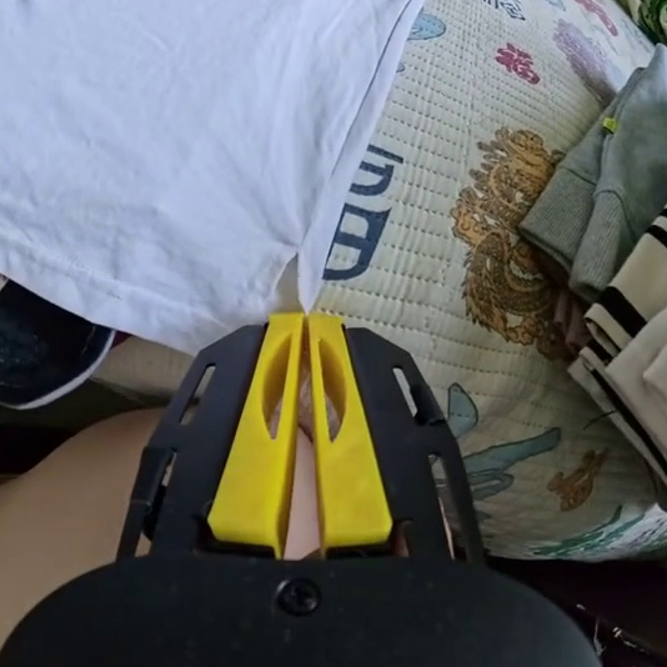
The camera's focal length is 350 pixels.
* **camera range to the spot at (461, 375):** 22.7 centimeters
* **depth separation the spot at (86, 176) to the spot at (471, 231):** 7.7 centimeters
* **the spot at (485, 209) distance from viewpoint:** 23.5 centimeters
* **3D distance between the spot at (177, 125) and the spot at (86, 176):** 6.0 centimeters
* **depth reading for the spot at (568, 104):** 28.6 centimeters
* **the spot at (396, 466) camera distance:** 7.2 centimeters
